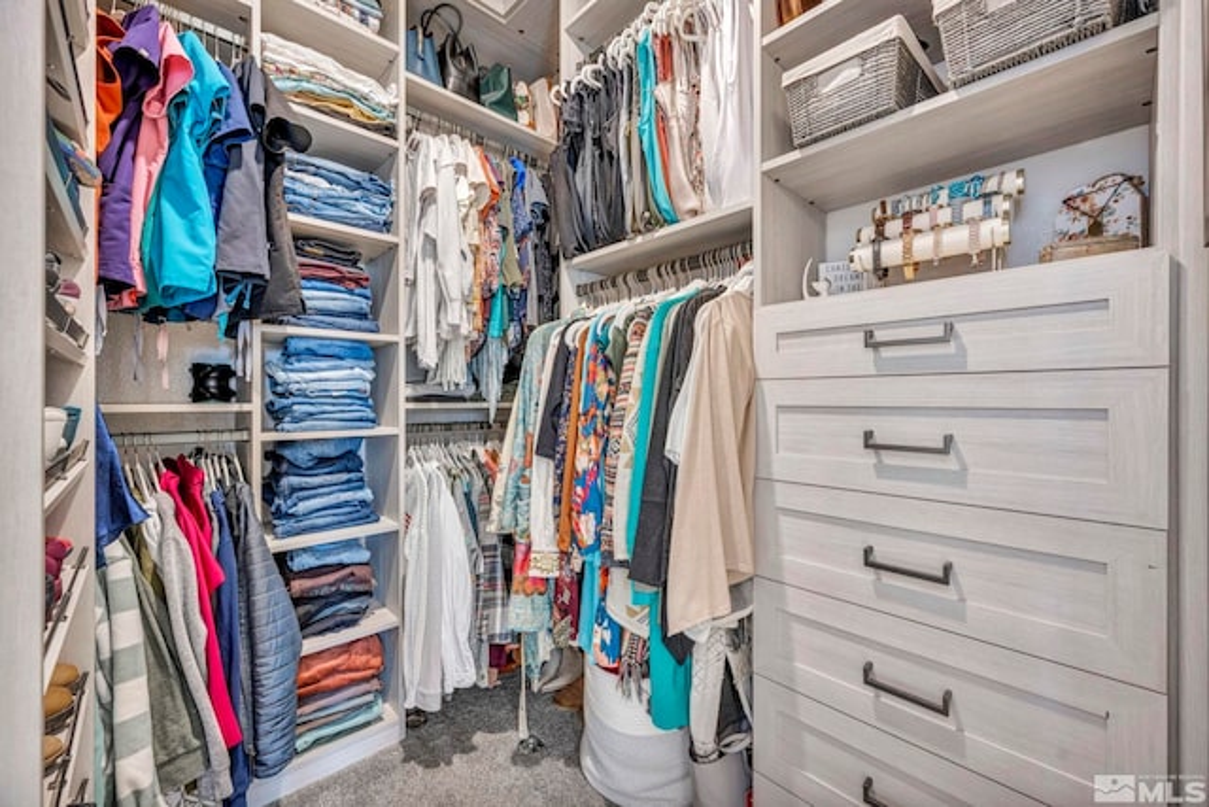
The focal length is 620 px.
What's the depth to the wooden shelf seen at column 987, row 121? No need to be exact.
92 cm
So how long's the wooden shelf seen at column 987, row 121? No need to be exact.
58 cm
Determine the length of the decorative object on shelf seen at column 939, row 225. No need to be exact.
29 cm
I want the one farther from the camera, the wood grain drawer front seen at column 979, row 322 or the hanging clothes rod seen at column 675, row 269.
The hanging clothes rod
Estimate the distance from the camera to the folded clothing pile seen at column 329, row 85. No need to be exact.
135 cm
